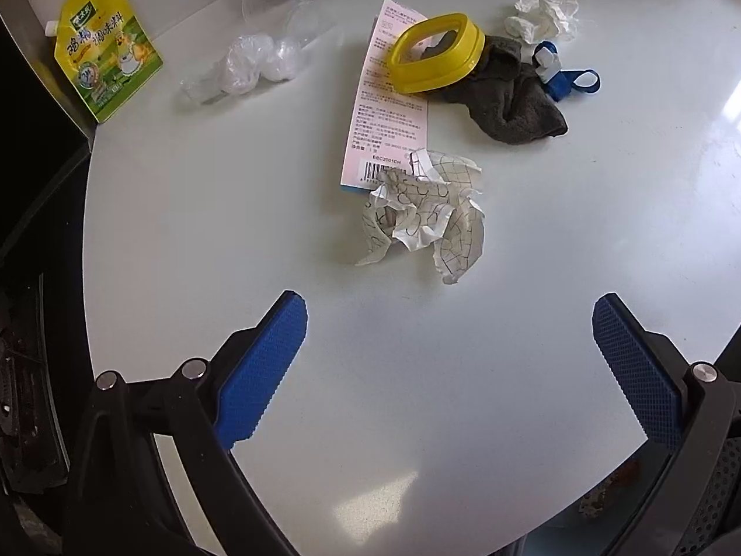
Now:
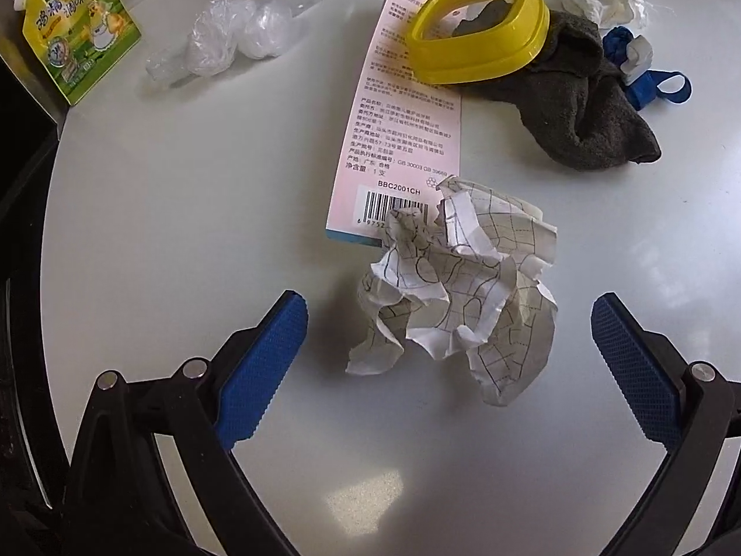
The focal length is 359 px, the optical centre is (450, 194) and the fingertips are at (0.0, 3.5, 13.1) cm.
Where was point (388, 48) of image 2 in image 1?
[375, 71]
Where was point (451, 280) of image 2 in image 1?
[420, 206]
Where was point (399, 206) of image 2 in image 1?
[387, 170]
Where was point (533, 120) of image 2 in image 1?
[476, 113]
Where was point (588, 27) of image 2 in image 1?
[511, 46]
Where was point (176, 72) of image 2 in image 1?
[208, 92]
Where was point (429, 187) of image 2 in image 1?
[406, 159]
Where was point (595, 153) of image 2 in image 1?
[517, 129]
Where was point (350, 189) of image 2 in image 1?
[355, 161]
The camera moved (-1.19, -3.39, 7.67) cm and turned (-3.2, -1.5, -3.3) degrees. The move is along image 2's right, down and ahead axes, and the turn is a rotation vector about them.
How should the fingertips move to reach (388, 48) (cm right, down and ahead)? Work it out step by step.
In image 1: (375, 71)
Lens distortion: small
Without the rotation = (375, 71) rotated by (3.2, 1.5, 3.3) degrees = (391, 45)
Disparity in x = 391 - 388 = 3 px, too small to triangulate
Depth by eye: about 17.8 cm
Right of the camera: about -3.3 cm
Down from the camera: about -7.7 cm
Offset = (right, down, depth) - fingertips = (-3.3, -7.7, 17.8) - (0.0, 3.5, 13.1) = (-3.3, -11.2, 4.7) cm
Is that point where the fingertips would close? no
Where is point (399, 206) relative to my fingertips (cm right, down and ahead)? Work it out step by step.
In image 1: (387, 170)
Lens distortion: small
Without the rotation = (387, 170) rotated by (3.2, 1.5, 3.3) degrees = (398, 147)
Disparity in y = 147 - 206 = -59 px
Pixels from centre = 147 - 194 = -47 px
Depth = (focal length * move down - pixels from centre * move ahead) / disparity = (359 * (-3.39) - (-47) * 7.67) / (-59) = (-1217.01 - (-360.49)) / (-59) = -856.52 / (-59) = 14.5 cm
Right of the camera = (x - centre x) * depth / focal length = (399 - 450) * 14.5 / 359 = -2.1 cm
Down from the camera = (y - centre y) * depth / focal length = (206 - 194) * 14.5 / 359 = 0.5 cm
Offset = (right, down, depth) - fingertips = (-2.1, 0.5, 14.5) - (0.0, 3.5, 13.1) = (-2.1, -3.0, 1.4) cm
Is that point where the fingertips would close? no
